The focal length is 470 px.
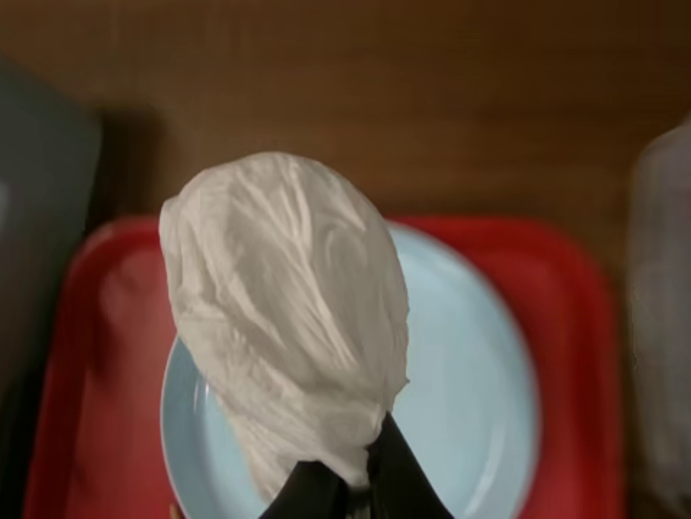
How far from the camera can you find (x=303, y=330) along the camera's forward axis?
0.09 meters

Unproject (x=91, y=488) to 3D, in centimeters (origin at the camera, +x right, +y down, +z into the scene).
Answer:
(-13.7, 12.3, 25.3)

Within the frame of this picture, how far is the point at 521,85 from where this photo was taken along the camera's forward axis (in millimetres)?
250

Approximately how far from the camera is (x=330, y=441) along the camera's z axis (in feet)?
0.25

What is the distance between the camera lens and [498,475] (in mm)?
202

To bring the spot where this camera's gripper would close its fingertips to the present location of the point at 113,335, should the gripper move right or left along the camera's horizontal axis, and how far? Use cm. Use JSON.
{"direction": "left", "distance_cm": 13.3}

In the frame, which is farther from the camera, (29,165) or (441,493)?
(29,165)

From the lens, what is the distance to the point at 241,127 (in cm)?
27.8

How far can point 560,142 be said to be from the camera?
24.0cm

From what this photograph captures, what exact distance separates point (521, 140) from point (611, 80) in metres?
0.06

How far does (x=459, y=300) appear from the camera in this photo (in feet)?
0.72

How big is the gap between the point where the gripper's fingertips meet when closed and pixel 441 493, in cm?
14.6

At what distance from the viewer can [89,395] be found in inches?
10.33

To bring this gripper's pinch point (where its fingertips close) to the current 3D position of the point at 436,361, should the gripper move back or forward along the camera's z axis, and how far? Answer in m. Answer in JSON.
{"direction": "forward", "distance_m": 0.130}

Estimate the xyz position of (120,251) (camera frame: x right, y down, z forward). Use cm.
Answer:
(-12.8, -0.5, 26.8)

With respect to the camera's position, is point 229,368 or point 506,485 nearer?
point 229,368

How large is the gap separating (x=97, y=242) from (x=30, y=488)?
0.440ft

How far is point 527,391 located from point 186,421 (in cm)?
16.8

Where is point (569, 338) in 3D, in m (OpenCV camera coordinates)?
(0.108, 0.038, 0.223)

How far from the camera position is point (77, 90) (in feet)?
0.99

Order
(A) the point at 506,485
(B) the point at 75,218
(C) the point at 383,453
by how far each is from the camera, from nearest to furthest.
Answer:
(C) the point at 383,453
(A) the point at 506,485
(B) the point at 75,218

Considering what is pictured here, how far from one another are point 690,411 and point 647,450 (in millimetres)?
25

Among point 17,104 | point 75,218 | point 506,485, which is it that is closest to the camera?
point 506,485

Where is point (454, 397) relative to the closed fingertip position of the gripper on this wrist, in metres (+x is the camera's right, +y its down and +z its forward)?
(0.049, 0.030, 0.124)

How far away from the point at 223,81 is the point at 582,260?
22.7 cm

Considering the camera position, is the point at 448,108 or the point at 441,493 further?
the point at 448,108

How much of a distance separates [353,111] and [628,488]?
232 millimetres
